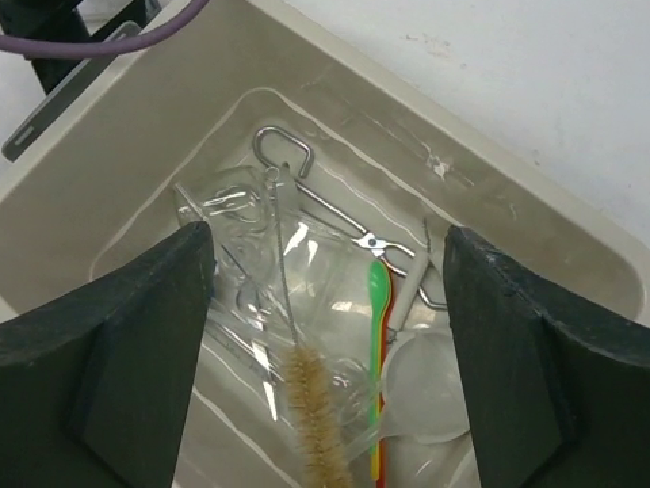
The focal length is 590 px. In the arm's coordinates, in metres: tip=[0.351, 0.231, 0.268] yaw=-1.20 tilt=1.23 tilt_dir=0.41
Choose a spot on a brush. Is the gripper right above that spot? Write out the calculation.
Brush: pixel (305, 368)
Going straight down, the gripper lands at: (374, 324)
Offset right in the picture: about -0.039 m
Offset up in the picture: about -0.028 m
Picture right, in the arm's axes = (cos(yaw), sin(yaw)) = (cos(-1.20), sin(-1.20)) = (0.362, -0.932)
Picture up, in the arm's axes = (-sin(yaw), cos(yaw)) = (0.932, 0.362)
Move = offset right * picture right + offset up * picture up = -0.039 * (0.362, -0.932) + (-0.028) * (0.932, 0.362) = (-0.040, 0.026) m
Goal = tip + move = (0.351, 0.231) + (-0.040, 0.026) = (0.311, 0.257) m
Distance to move = sqrt((-0.040)^2 + 0.026^2) = 0.048 m
Lined up (within 0.02 m)? 0.048 >= 0.02, so no
